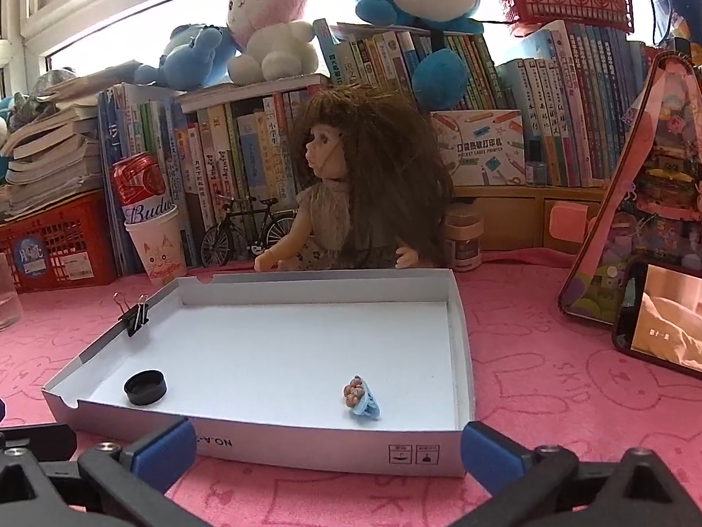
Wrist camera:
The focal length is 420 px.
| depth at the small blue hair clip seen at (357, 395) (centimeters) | 27.3 |
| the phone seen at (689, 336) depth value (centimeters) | 24.7 |
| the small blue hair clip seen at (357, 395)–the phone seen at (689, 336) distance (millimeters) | 275 |
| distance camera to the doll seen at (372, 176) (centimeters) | 40.1 |
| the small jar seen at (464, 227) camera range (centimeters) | 45.8 |
